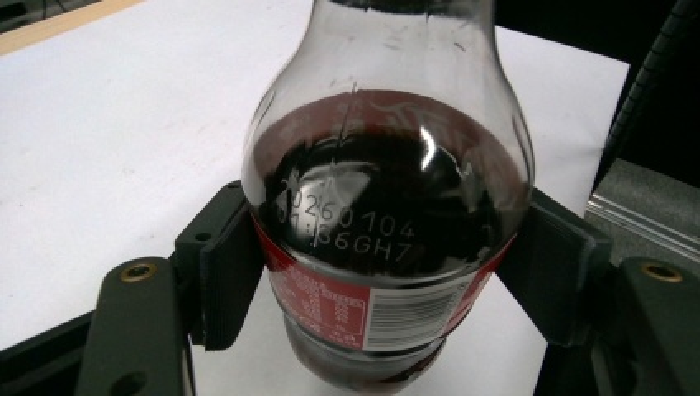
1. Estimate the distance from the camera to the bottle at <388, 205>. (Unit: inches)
2.7 inches.
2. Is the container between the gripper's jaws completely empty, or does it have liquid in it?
It has liquid in it
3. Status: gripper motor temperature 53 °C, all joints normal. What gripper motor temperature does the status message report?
The gripper motor temperature is reported as 53 °C.
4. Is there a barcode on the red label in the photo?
Yes, there is.
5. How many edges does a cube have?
Twelve edges
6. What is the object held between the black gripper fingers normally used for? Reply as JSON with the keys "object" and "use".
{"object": "bottle", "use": "holding and pouring a drink"}
